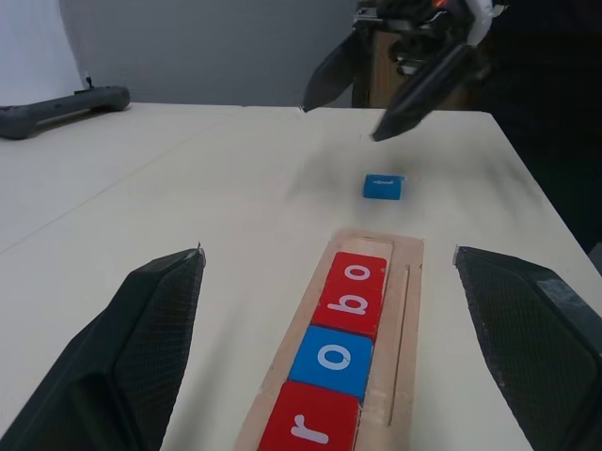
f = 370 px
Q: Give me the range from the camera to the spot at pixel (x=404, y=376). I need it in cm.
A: 16.8 cm
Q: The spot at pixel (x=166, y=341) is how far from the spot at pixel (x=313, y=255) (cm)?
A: 19.0 cm
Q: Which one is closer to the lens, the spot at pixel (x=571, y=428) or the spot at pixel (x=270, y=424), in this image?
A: the spot at pixel (x=571, y=428)
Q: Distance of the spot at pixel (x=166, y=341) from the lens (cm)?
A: 7.4 cm
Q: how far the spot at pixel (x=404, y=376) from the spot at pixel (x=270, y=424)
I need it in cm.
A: 6.7 cm
